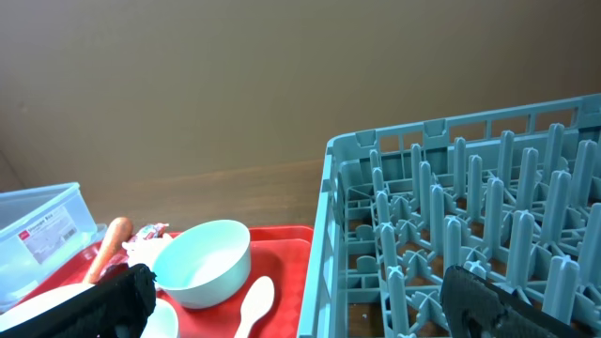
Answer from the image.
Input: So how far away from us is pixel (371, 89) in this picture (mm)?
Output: 578 millimeters
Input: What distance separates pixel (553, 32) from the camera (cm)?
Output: 48.8 centimeters
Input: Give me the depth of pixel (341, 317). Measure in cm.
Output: 26.3 centimeters
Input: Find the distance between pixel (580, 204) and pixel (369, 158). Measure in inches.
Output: 9.6 inches
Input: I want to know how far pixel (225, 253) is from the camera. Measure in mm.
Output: 417 millimeters
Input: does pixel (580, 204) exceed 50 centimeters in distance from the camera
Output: no
